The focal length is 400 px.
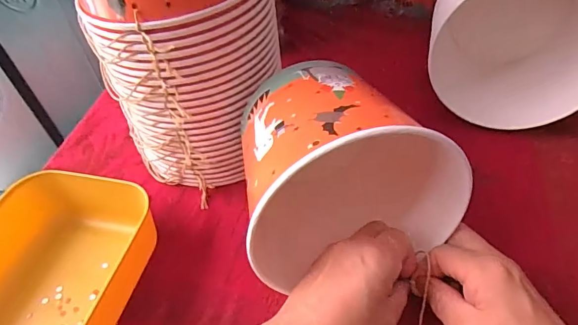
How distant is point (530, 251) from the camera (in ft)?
1.197

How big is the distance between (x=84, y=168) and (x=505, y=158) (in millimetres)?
467

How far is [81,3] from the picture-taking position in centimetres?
30.8

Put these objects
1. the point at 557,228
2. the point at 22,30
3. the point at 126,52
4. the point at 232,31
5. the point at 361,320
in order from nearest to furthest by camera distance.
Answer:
the point at 361,320, the point at 126,52, the point at 232,31, the point at 557,228, the point at 22,30

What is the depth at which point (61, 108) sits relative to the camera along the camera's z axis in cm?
74.7

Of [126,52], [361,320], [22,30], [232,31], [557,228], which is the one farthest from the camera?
[22,30]

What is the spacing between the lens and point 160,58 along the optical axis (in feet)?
0.996

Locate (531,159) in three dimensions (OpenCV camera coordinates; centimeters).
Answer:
(25.2, -0.3, 41.5)

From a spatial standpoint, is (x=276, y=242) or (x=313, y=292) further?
(x=276, y=242)

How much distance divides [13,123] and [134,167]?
472 mm

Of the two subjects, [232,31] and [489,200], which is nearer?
[232,31]

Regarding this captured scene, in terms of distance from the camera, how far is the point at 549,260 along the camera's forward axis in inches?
13.94

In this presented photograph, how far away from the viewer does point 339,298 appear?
25.9cm

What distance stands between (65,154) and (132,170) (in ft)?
0.318

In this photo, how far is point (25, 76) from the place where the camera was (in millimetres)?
693

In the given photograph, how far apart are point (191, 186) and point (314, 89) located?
0.198m

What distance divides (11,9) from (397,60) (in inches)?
22.91

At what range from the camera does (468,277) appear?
0.894 feet

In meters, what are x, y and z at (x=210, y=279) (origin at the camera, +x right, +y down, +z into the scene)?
(-0.070, 0.104, 0.355)

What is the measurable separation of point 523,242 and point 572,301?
0.062 m

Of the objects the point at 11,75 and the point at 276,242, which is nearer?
the point at 276,242

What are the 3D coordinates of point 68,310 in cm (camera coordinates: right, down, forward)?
(-19.0, 12.7, 34.3)

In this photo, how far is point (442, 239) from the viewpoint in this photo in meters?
0.314
